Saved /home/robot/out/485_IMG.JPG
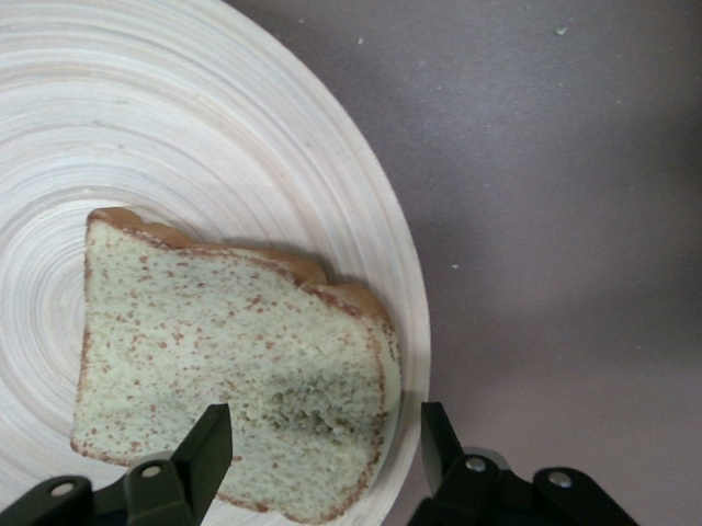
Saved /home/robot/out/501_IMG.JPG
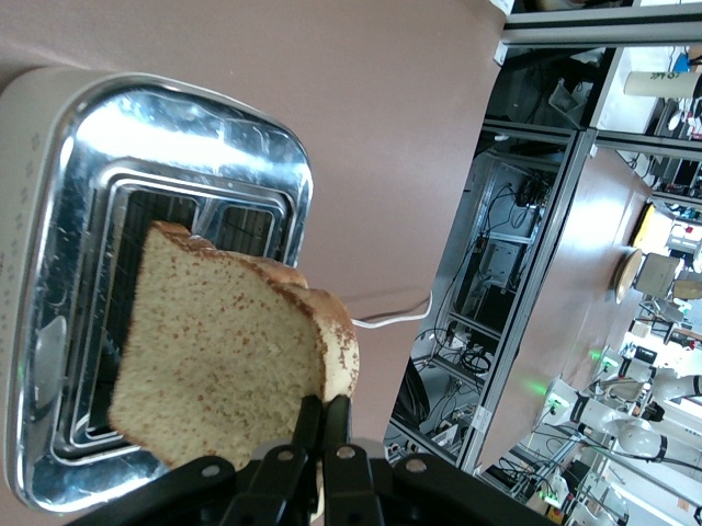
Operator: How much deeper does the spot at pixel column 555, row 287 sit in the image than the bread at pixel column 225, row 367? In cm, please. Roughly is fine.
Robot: 115 cm
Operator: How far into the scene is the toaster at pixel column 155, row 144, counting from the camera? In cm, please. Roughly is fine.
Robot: 20 cm
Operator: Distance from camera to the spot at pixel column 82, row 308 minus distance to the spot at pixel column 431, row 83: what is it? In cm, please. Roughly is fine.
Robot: -39 cm
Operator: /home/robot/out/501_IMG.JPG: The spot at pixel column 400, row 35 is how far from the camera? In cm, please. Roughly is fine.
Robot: 52 cm
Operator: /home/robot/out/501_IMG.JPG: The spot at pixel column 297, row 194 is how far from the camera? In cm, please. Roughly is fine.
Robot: 27 cm
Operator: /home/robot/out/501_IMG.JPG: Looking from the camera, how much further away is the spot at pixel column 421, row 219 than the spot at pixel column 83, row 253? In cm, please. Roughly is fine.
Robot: 49 cm
